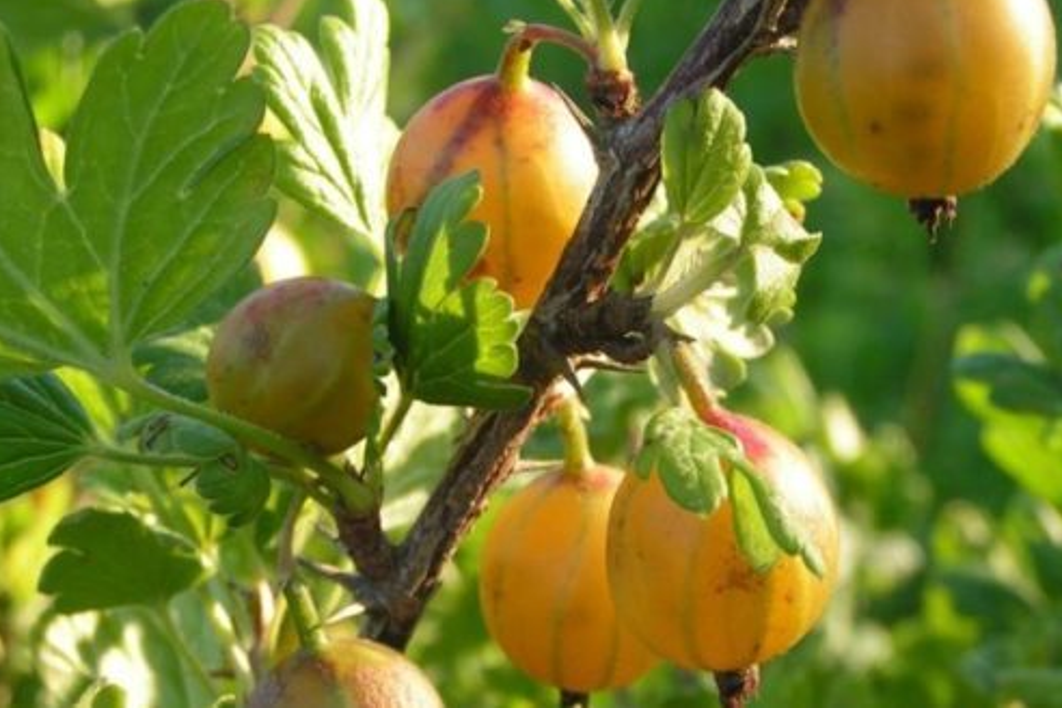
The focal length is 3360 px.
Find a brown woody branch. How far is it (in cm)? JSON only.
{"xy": [607, 234], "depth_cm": 26.8}
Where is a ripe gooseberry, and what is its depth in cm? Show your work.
Position in the image: (560, 577)
Endpoints: (564, 398), (568, 691)
Span in pixels = √((568 - 564)² + (691 - 398)²) = 293 px
Actual span ≈ 2.4 cm
Distance = focal length × actual span / span in pixels = 3360 × 2.4 / 293 = 27.5 cm
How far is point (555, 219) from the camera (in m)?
0.275
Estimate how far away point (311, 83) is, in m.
0.284
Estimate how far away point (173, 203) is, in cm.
26.1
